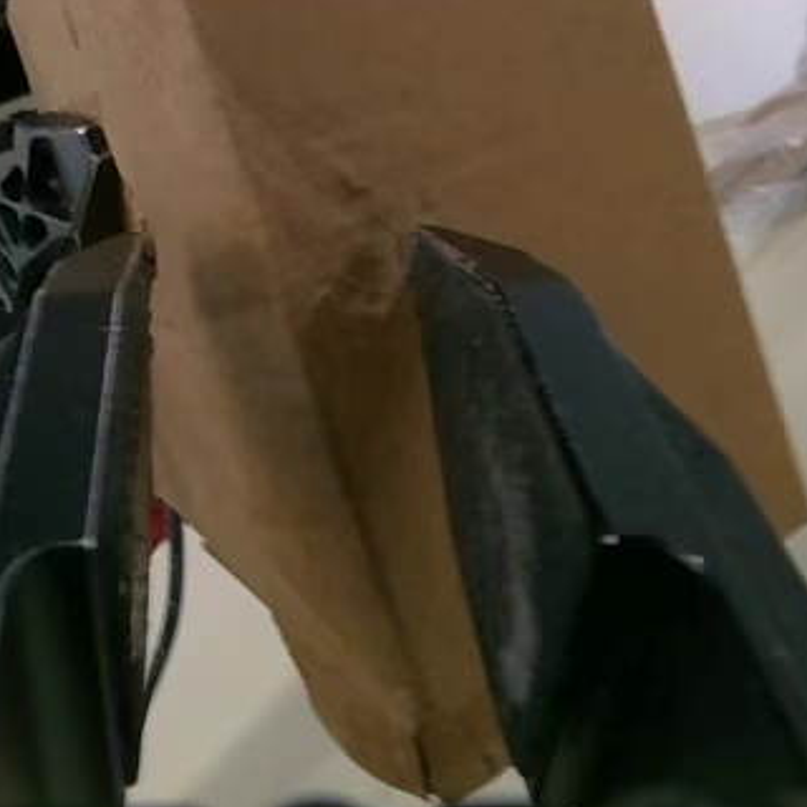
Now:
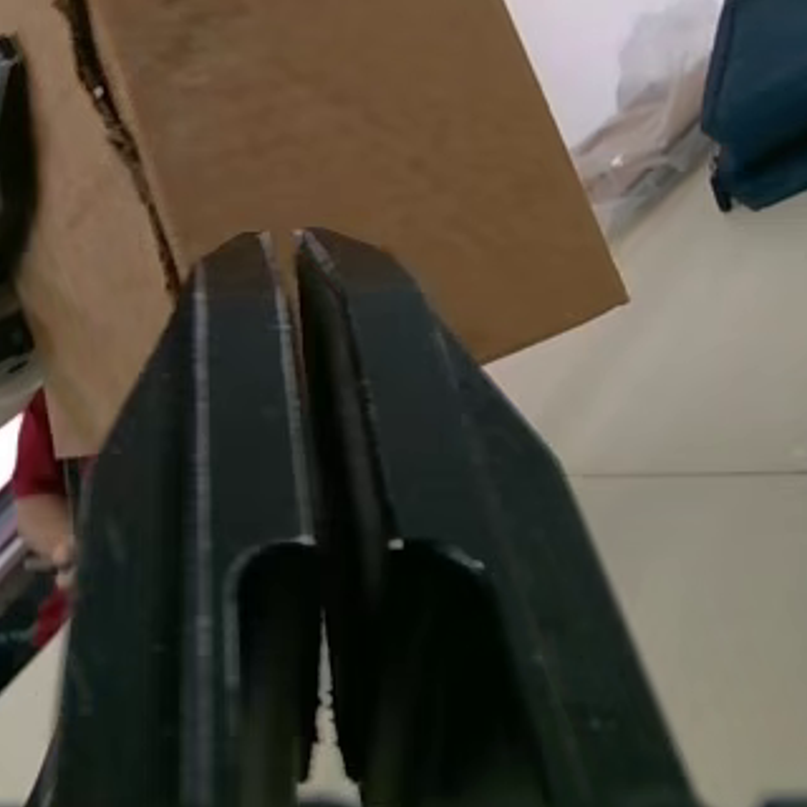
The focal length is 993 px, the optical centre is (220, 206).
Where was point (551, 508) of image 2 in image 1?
on the gripper
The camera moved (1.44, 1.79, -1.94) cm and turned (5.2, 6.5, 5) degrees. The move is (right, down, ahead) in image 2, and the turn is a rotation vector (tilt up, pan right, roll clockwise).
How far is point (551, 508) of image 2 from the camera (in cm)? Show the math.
In image 1: it moves with the camera, so can't triangulate
Estimated depth ≈ 6.4 cm
